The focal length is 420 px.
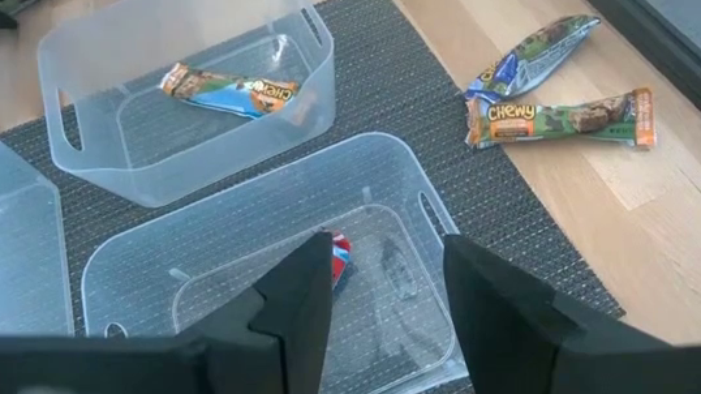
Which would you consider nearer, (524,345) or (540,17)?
(524,345)

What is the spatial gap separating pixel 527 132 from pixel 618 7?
15.9cm

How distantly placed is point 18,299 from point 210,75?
0.698ft

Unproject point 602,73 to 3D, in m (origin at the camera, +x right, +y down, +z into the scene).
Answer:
(0.209, -0.102, 0.348)

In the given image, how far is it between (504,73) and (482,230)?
0.411 feet

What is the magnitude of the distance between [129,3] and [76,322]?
24.1 cm

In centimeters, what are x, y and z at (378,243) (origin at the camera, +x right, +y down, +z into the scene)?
(2.0, 3.3, 30.6)

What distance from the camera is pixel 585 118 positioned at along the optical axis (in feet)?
1.007

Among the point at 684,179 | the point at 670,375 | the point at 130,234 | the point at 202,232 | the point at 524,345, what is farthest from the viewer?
the point at 684,179

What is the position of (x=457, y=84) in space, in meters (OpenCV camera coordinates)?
(0.091, -0.096, 0.359)

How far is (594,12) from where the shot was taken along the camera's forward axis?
375mm

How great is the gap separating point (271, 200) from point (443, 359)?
149 millimetres

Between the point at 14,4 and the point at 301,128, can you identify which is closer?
the point at 301,128

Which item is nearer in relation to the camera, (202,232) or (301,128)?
(202,232)

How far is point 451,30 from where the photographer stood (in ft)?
1.259

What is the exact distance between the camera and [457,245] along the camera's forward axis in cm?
10.0

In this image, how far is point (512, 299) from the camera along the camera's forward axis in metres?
0.073

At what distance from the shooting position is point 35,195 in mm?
323

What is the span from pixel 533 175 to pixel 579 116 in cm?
5.3

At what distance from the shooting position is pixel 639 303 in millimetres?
273

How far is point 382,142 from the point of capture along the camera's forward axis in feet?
0.824

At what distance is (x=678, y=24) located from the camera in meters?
0.346

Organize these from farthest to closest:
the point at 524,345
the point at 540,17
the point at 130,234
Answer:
the point at 540,17 → the point at 130,234 → the point at 524,345
